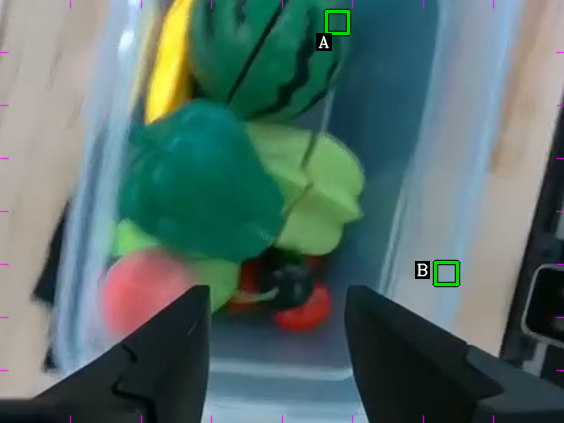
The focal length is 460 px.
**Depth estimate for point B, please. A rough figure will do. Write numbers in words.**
one hundred fifty-seven millimetres

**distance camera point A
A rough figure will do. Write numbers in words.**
one hundred sixty-eight millimetres

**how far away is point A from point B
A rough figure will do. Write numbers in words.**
ninety-five millimetres

